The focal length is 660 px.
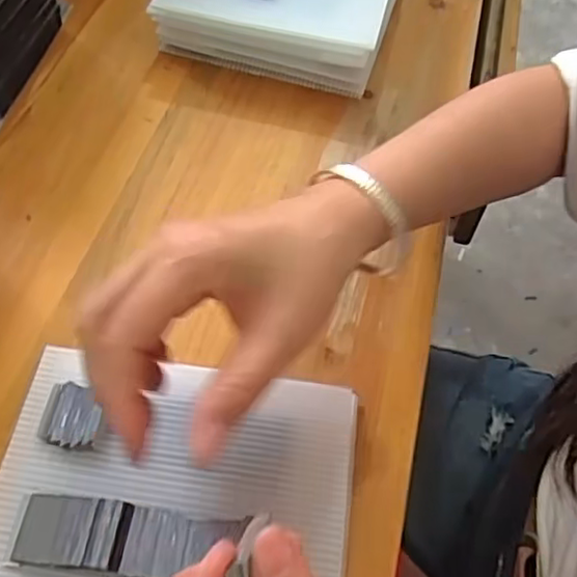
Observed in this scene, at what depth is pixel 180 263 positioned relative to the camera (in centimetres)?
25.3

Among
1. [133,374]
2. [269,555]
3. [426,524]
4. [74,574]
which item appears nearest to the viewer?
[269,555]

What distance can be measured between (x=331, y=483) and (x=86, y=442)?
0.389 feet

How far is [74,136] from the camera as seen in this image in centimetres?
43.6

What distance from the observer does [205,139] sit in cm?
44.4

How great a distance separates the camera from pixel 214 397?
0.253 meters

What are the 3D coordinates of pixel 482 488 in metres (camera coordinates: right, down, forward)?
(0.161, 0.161, 0.586)

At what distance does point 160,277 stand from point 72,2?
0.357m

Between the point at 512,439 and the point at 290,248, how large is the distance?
15.47 inches

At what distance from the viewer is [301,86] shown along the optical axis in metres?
0.468

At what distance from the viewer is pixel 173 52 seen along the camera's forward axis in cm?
48.1

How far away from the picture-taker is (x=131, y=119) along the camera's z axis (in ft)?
1.478

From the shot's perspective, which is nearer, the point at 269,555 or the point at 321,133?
the point at 269,555

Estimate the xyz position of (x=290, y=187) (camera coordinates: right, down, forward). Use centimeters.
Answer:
(0.1, -6.8, 42.7)

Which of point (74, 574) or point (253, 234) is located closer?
point (253, 234)

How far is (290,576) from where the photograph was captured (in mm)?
217

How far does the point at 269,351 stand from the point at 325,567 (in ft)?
0.408

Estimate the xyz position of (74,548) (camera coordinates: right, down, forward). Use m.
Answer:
(-0.093, 0.109, 0.303)

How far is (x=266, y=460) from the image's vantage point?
0.332 m

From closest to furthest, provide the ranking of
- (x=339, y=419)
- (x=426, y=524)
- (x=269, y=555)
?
(x=269, y=555) → (x=339, y=419) → (x=426, y=524)

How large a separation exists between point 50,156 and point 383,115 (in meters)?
0.232

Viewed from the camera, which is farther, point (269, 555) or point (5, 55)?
point (5, 55)

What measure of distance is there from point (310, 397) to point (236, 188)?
15.0 centimetres
